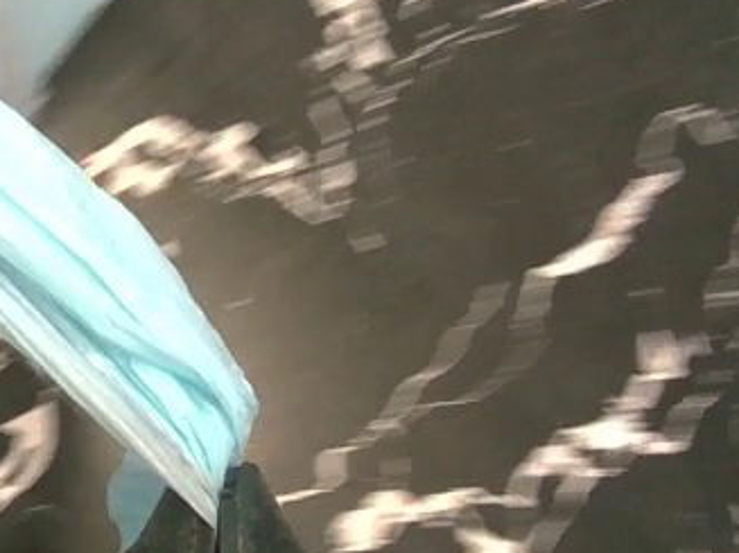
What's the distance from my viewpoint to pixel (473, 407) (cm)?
Depth: 26.1 cm.
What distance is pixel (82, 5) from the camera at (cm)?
23.2 cm or so.
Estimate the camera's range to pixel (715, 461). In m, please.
Roughly 0.289 m.
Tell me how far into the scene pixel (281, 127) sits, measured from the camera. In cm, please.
Roughly 25.0 cm.
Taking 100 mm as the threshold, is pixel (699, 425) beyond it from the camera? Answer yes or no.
yes
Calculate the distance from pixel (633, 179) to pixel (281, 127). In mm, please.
Around 103 mm.
